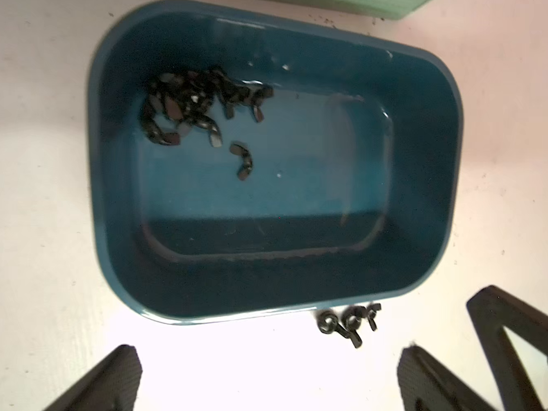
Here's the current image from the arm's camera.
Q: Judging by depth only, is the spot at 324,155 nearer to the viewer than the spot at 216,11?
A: no
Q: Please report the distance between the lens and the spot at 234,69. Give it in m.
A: approx. 0.198 m
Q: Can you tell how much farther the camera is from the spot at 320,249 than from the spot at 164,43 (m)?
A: approx. 0.096 m
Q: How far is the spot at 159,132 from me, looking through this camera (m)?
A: approx. 0.191 m
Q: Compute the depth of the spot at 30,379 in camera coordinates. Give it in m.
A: approx. 0.194 m
